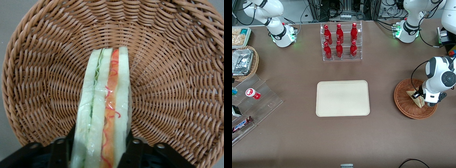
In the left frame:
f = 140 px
Are the camera and the basket near column 182, row 70 separated by more than 100 millimetres?
=> yep
Compare pixel column 211, row 10 with pixel column 18, row 39: which one is closer to the camera?
=> pixel column 211, row 10
What's the spatial distance between the sandwich near column 105, row 112 and the basket near column 182, row 70?
=> 128 millimetres
Work out how far the sandwich near column 105, row 112 is from the camera's viewpoint.
=> 130 millimetres
What's the distance between pixel column 211, row 10 and pixel column 165, row 140?
=> 182 millimetres
What distance is there between pixel column 169, row 119 and pixel column 81, row 123?
=> 144 millimetres
Between pixel column 212, row 147 and pixel column 169, row 119, which is further from where the shot was taken?
=> pixel column 169, row 119
